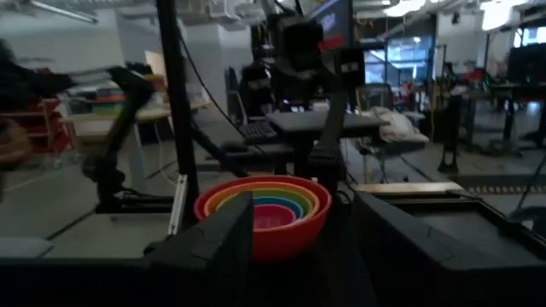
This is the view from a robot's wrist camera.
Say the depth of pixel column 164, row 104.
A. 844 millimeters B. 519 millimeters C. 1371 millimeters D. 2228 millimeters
D. 2228 millimeters

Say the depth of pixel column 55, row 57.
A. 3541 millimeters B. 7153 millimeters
A. 3541 millimeters

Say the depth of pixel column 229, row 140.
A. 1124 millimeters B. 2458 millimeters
A. 1124 millimeters

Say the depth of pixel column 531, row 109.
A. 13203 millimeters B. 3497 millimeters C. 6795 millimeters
B. 3497 millimeters

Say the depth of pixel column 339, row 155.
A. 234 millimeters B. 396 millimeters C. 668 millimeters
C. 668 millimeters

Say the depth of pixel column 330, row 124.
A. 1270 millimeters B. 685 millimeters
B. 685 millimeters

